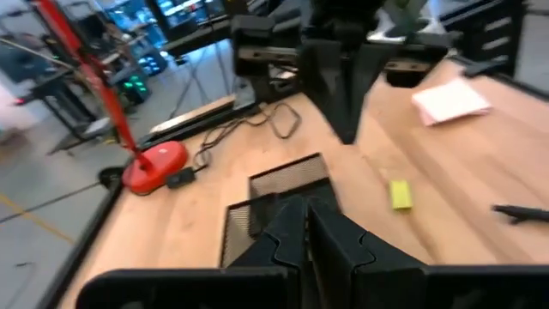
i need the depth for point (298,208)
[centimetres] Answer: 9.2
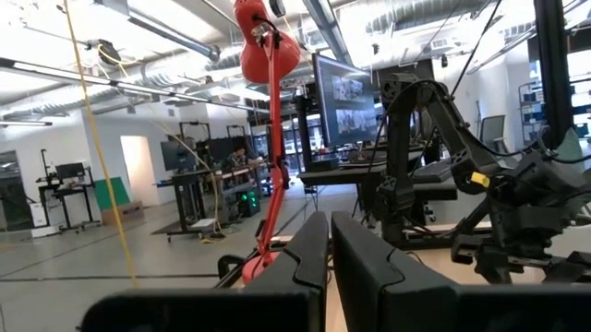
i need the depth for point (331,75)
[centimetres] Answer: 142.2
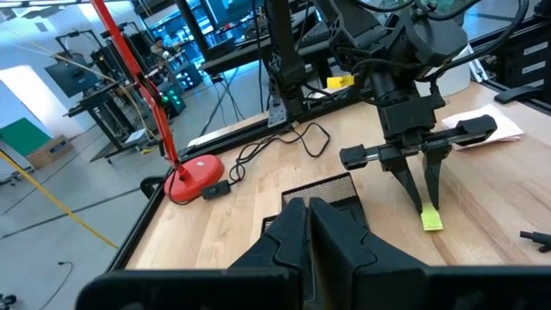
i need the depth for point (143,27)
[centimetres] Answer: 473.7
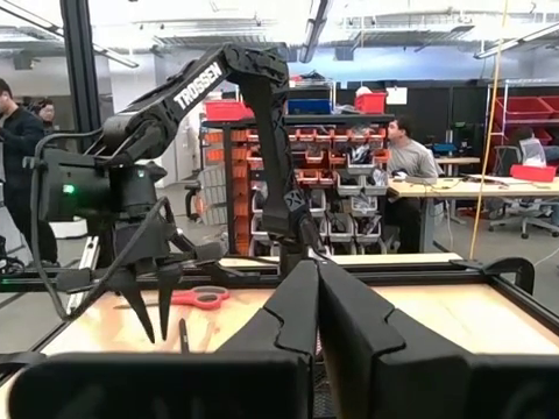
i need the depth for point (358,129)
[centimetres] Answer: 216.7
